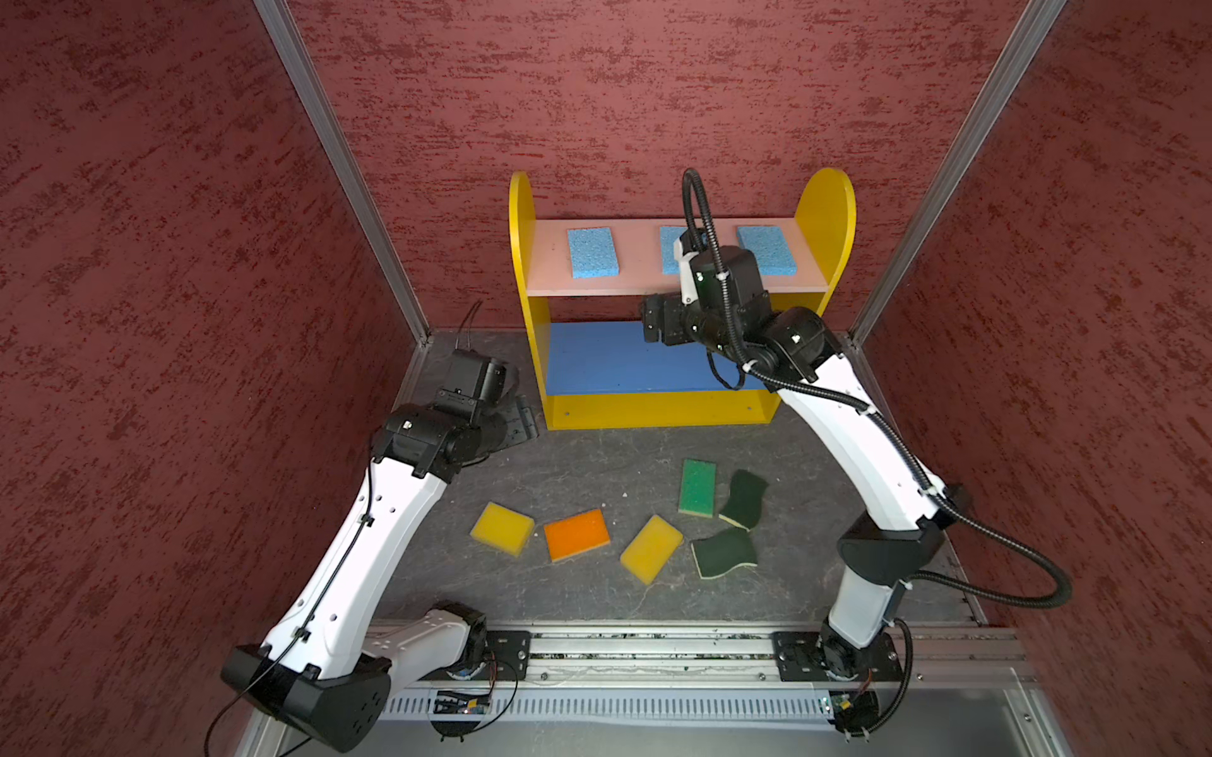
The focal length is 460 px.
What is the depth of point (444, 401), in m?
0.520
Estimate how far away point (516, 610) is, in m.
0.809
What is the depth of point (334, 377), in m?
0.904
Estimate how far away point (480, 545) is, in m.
0.878
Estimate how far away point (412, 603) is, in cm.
82.0
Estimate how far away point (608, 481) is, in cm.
96.7
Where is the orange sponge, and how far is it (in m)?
(567, 537), 0.875 m
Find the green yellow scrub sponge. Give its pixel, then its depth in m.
(697, 487), 0.937 m
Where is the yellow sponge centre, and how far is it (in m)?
(647, 556), 0.855 m
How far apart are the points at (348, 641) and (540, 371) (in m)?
0.546
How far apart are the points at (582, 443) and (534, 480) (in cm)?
13.3
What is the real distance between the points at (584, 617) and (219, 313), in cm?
73.3
